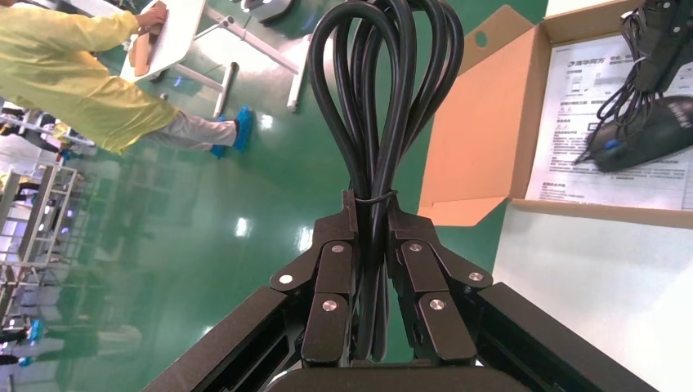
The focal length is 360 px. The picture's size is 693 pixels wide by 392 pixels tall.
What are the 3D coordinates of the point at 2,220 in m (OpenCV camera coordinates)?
(-3.448, 0.197, 3.523)

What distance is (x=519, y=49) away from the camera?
478 millimetres

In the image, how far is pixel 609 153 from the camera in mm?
400

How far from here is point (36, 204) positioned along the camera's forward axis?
12.154 feet

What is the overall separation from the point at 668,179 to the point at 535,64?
0.203 metres

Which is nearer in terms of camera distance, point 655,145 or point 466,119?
point 655,145

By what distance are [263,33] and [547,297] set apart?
257.8 centimetres

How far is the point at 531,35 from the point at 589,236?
10.45 inches

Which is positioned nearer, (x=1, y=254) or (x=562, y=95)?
(x=562, y=95)

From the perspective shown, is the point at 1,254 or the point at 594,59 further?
the point at 1,254

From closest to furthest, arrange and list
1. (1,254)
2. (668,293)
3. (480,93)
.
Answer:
(668,293)
(480,93)
(1,254)

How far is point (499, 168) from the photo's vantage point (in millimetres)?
487

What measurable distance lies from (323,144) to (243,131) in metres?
0.684

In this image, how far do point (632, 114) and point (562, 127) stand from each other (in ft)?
0.275

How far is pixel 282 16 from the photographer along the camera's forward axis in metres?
2.415

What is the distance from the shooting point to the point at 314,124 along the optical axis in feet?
6.441

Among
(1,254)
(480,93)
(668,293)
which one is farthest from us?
(1,254)

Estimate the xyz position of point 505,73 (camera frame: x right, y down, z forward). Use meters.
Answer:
(0.222, -0.179, 0.496)

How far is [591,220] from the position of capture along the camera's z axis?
41.0cm

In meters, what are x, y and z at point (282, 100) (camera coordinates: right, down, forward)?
(-0.399, -0.616, 2.178)

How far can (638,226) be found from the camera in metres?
0.377

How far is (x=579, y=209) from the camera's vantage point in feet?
1.345

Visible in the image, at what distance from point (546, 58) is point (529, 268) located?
28.1cm
